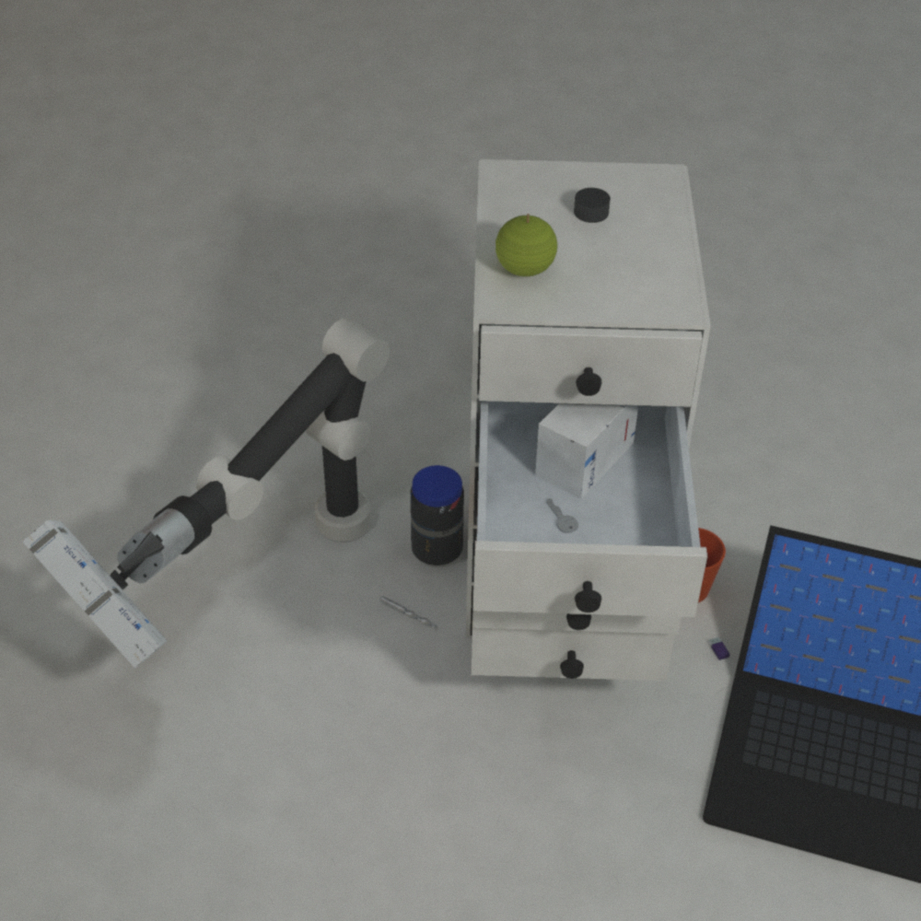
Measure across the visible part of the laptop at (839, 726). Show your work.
Actual size ≈ 37.4 cm
Edge pixels: (810, 852), (880, 550)
Size in pixels = sqrt((880 - 810)^2 + (852 - 550)^2) = 310 px
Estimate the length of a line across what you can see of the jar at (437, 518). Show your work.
Actual size ≈ 14.1 cm
Edge pixels: (437, 465), (437, 565)
Size in pixels = 565 - 465 = 100 px
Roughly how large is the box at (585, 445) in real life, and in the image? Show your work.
Actual size ≈ 10.5 cm
Edge pixels: (582, 497), (589, 404)
Size in pixels = sqrt((589 - 582)^2 + (497 - 404)^2) = 93 px
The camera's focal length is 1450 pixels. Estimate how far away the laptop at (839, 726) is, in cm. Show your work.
Distance = focal length * actual size / size in pixels = 1450 * 37.4 / 310 = 174.9 cm
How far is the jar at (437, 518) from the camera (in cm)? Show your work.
Distance = focal length * actual size / size in pixels = 1450 * 14.1 / 100 = 204.4 cm
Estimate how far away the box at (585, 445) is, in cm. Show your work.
Distance = focal length * actual size / size in pixels = 1450 * 10.5 / 93 = 163.7 cm
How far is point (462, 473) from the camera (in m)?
2.106
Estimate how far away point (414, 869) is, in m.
1.656
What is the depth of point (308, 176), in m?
2.638
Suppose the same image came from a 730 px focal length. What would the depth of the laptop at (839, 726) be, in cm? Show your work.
Distance = focal length * actual size / size in pixels = 730 * 37.4 / 310 = 88.1 cm
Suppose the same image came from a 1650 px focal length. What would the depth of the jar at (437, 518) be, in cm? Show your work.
Distance = focal length * actual size / size in pixels = 1650 * 14.1 / 100 = 232.7 cm
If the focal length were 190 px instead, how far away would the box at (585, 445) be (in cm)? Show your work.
Distance = focal length * actual size / size in pixels = 190 * 10.5 / 93 = 21.5 cm
